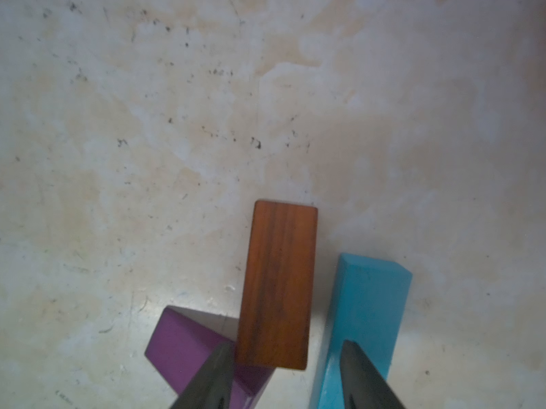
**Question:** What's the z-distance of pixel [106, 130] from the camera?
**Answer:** 4 inches

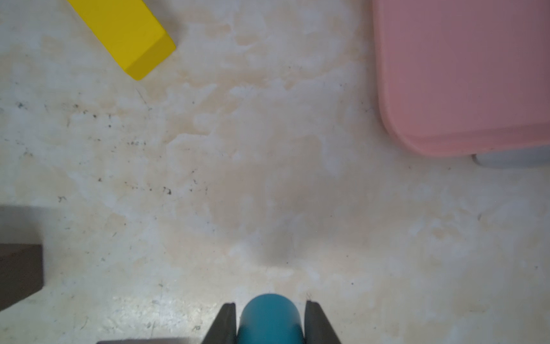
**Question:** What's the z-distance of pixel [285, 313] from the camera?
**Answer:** 3 inches

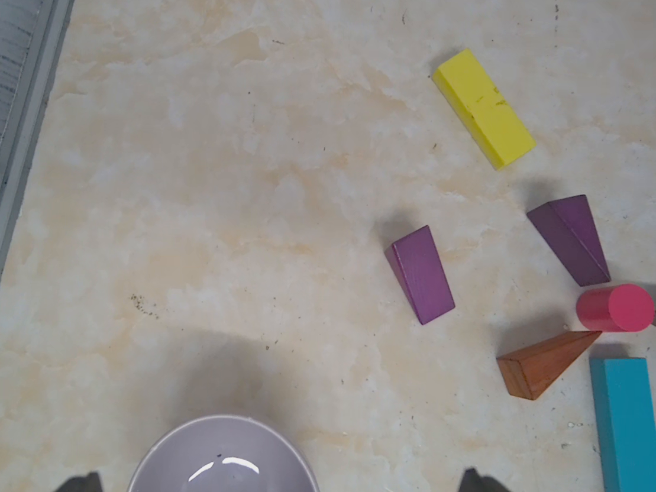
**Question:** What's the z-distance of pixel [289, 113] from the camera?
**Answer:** 13 inches

